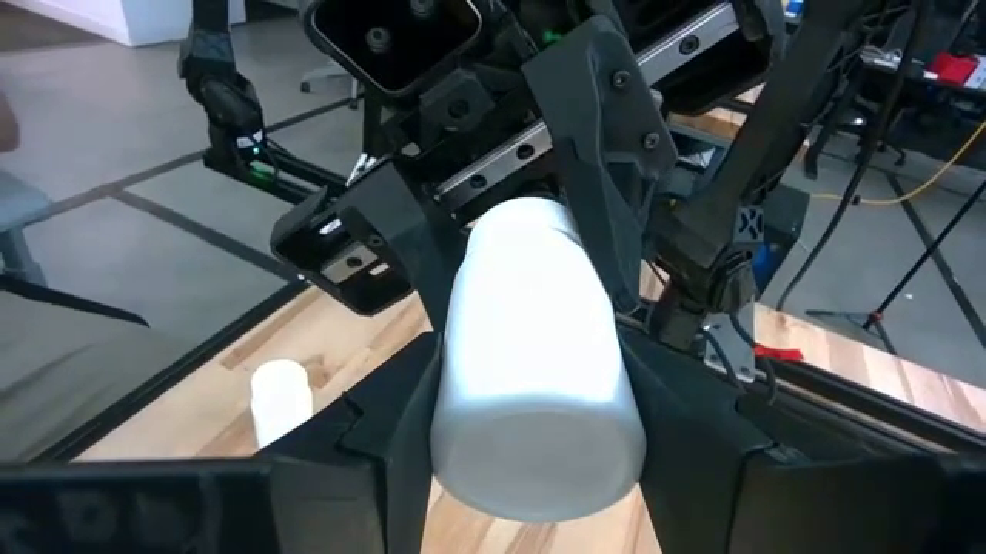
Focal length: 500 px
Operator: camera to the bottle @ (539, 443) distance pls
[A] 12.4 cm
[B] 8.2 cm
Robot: B
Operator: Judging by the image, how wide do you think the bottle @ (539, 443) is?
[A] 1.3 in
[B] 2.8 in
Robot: A
